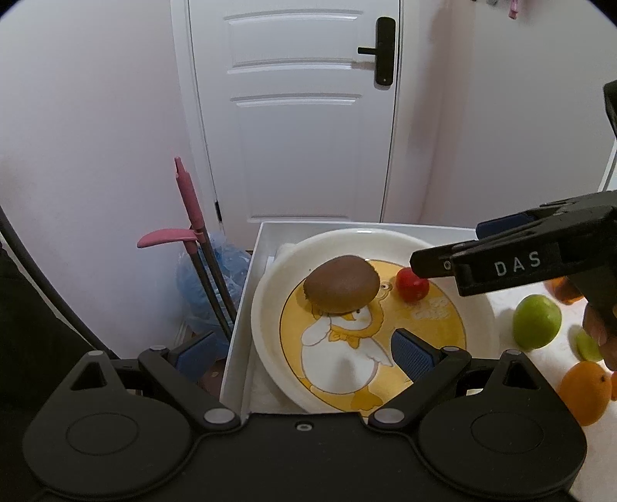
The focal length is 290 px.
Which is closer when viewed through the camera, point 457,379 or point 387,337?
point 457,379

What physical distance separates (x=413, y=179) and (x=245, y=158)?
28.41 inches

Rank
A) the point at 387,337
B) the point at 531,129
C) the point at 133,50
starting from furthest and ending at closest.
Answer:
the point at 133,50 → the point at 531,129 → the point at 387,337

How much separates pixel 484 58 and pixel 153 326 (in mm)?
1327

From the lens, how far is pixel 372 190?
119.9cm

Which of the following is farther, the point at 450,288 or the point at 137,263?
the point at 137,263

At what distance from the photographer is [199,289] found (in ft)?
2.583

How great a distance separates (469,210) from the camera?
810 millimetres

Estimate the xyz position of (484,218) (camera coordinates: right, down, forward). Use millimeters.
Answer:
(533, -146, 726)

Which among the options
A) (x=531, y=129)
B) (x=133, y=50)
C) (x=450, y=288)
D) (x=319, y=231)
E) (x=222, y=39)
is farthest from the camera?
(x=222, y=39)

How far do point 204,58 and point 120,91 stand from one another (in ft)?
1.381

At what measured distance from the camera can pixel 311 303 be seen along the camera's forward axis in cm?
24.8

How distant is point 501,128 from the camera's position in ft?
1.848

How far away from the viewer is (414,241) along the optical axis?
0.272 meters

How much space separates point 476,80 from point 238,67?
2.686 feet

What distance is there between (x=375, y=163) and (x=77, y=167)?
1.048m

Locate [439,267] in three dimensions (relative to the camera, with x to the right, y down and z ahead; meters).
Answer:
(0.080, 0.000, 0.158)

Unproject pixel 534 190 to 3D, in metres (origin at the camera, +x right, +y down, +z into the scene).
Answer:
(0.520, -0.174, 0.479)

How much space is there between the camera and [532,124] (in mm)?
436

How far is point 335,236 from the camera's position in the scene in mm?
277

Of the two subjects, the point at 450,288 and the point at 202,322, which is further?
the point at 202,322

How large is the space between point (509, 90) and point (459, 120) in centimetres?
31.4

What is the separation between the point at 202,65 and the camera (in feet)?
2.729
